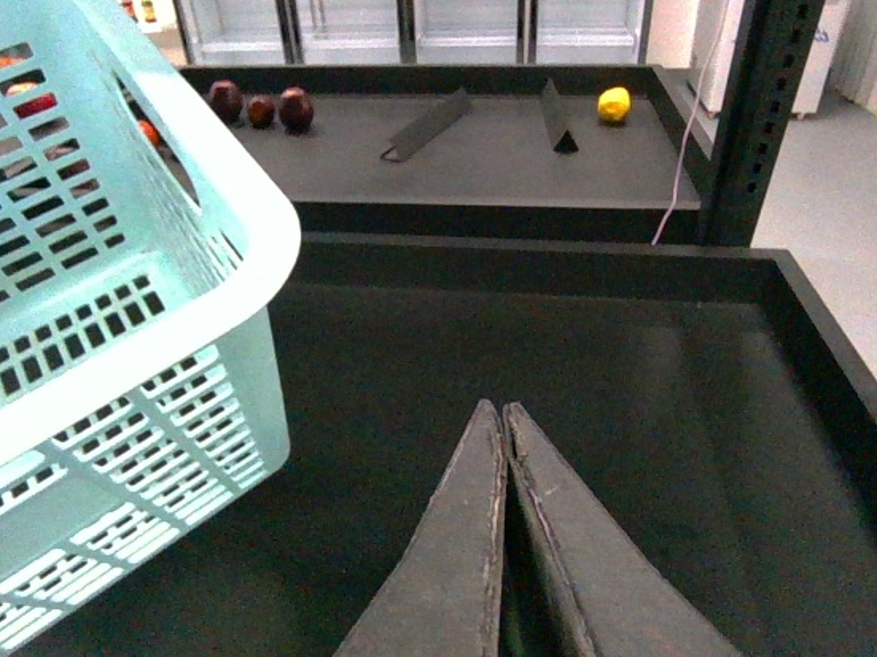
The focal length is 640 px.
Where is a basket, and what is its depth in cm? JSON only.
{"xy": [97, 291], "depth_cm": 42.6}
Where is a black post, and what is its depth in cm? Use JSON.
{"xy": [774, 53], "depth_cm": 68.7}
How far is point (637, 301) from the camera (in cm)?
80.9
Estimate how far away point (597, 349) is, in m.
0.736
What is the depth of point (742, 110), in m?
0.753
